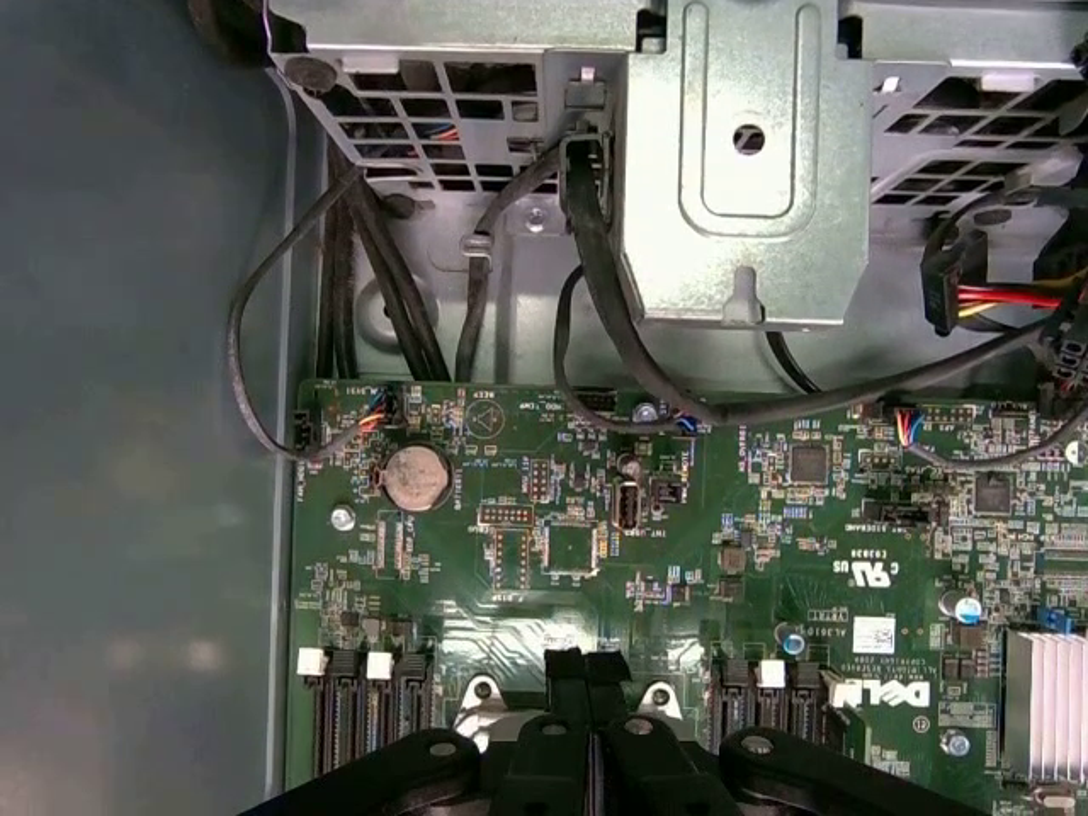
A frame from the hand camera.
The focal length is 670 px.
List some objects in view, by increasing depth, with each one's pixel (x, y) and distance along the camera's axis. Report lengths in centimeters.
1. black cable: [589, 228]; 14.0 cm
2. black cable: [548, 164]; 18.2 cm
3. black memory slot: [804, 682]; 19.2 cm
4. black memory slot: [413, 674]; 19.7 cm
5. silver heat sink: [1046, 711]; 19.8 cm
6. black cable: [1073, 424]; 19.9 cm
7. black memory slot: [770, 713]; 20.1 cm
8. black memory slot: [740, 697]; 20.2 cm
9. black memory slot: [317, 685]; 20.3 cm
10. black memory slot: [345, 708]; 20.7 cm
11. black cable: [572, 398]; 20.9 cm
12. green circuit board: [471, 531]; 21.3 cm
13. black cable: [777, 344]; 21.5 cm
14. black cable: [405, 305]; 22.4 cm
15. black cable: [325, 337]; 22.6 cm
16. black cable: [345, 349]; 22.7 cm

